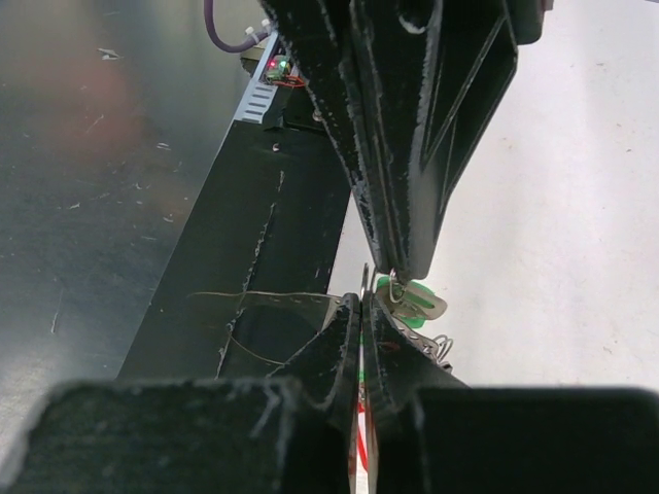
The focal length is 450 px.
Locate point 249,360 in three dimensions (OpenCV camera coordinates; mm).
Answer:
(-56, 81, 323)

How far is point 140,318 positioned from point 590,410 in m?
0.348

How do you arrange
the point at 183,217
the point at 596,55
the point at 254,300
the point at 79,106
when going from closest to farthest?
1. the point at 254,300
2. the point at 183,217
3. the point at 79,106
4. the point at 596,55

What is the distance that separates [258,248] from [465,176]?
20.3 centimetres

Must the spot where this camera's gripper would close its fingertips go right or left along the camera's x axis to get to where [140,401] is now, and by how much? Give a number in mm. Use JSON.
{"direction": "left", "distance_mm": 25}

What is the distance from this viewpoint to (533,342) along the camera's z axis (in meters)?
0.334

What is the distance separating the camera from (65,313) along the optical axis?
0.340m

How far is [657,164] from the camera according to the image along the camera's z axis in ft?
1.408

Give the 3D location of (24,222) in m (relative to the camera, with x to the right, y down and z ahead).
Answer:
(-0.245, -0.019, 0.377)

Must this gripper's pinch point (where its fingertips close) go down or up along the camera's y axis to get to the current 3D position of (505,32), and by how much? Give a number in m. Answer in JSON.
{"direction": "up", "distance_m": 0.083}

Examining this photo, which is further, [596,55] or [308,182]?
[596,55]

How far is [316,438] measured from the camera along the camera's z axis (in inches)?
1.74

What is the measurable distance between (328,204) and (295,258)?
6.1cm

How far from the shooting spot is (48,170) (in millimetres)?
403

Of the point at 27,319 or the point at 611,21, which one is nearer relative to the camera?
the point at 27,319

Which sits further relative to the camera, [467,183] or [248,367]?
[467,183]

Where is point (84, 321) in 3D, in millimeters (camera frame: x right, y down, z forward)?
(-177, 54, 337)

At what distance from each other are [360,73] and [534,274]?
31.4cm

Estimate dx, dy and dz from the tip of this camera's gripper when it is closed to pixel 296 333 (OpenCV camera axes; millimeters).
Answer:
(-36, 46, 185)

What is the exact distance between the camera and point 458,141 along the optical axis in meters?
0.139

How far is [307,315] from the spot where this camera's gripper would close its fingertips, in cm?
19.7

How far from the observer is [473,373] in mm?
322

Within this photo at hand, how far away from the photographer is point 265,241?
0.372 meters

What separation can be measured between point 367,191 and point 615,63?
547 mm

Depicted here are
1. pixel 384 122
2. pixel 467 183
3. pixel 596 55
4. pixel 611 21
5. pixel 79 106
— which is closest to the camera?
pixel 384 122

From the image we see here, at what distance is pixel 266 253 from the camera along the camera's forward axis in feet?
1.203

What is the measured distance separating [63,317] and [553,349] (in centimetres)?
36.9
